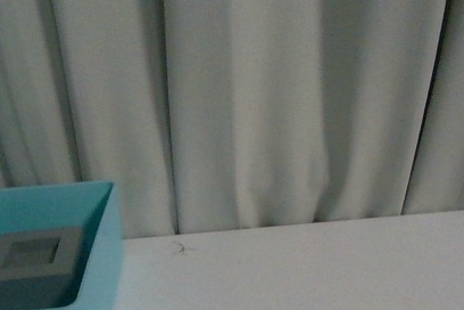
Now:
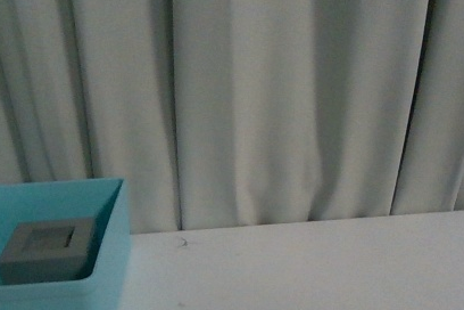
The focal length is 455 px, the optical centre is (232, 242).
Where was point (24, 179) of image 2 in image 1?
[5, 180]
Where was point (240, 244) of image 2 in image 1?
[241, 250]
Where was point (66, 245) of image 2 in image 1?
[51, 260]
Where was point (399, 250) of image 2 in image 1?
[413, 255]
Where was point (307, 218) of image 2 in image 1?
[313, 218]
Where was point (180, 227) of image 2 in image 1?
[176, 230]
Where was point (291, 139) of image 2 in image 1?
[296, 136]
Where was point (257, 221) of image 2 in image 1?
[260, 223]
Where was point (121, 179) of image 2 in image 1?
[111, 182]
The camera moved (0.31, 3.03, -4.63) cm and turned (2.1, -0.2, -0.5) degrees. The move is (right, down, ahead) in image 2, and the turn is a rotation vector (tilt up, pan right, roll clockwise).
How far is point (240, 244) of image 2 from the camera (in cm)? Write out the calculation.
In image 1: (241, 250)
Lens distortion: small
Corrected for the turn = (241, 250) rotated by (-2.1, 0.2, 0.5) degrees = (242, 267)
Parallax in y = 267 - 244 = 23 px
Pixels from centre = 267 - 242 = 25 px
Depth = (focal length * move down - pixels from centre * move ahead) / parallax = (455 * 3.03 - 25 * (-4.63)) / 23 = (1378.65 - (-115.75)) / 23 = 1494.4 / 23 = 65.0 cm
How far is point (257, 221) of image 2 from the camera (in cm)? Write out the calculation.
In image 1: (260, 223)
Lens distortion: small
Corrected for the turn = (260, 223) rotated by (-2.1, 0.2, 0.5) degrees = (262, 240)
Parallax in y = 240 - 221 = 19 px
Pixels from centre = 240 - 242 = -2 px
Depth = (focal length * move down - pixels from centre * move ahead) / parallax = (455 * 3.03 - (-2) * (-4.63)) / 19 = (1378.65 - 9.26) / 19 = 1369.39 / 19 = 72.1 cm
